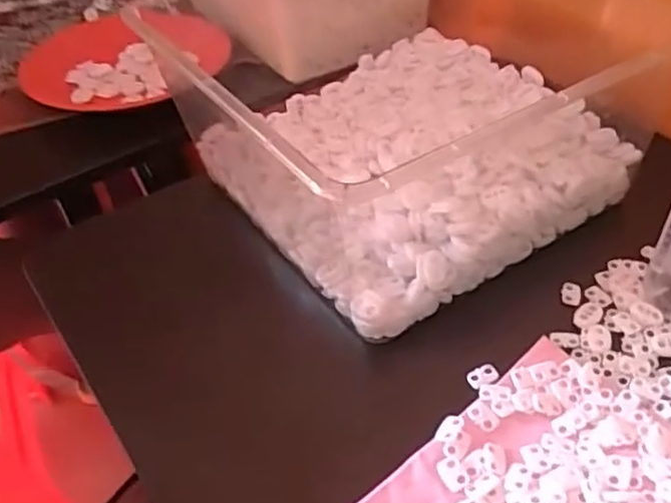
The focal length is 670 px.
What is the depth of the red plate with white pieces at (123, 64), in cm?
66.7
